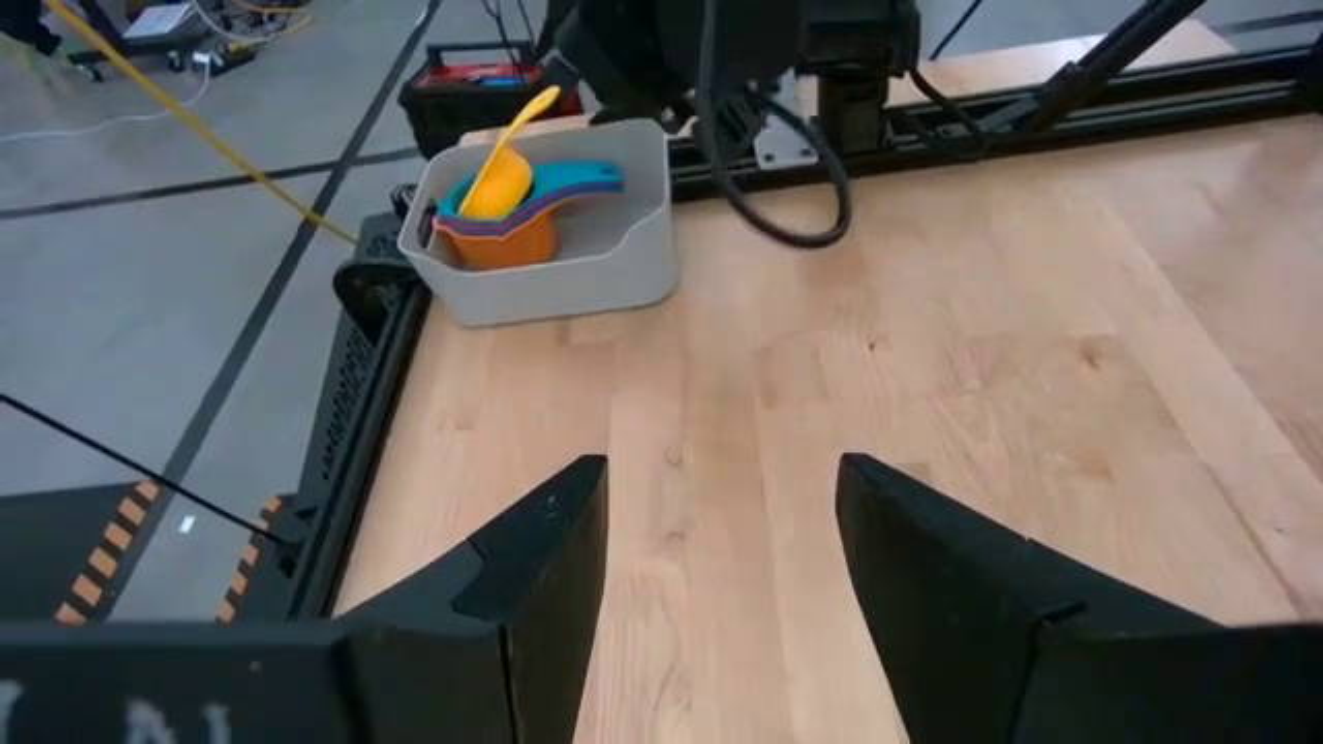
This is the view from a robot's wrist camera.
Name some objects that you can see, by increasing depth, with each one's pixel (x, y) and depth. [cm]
- gray plastic bin: [619, 251], 45.9 cm
- yellow measuring spoon: [505, 178], 49.2 cm

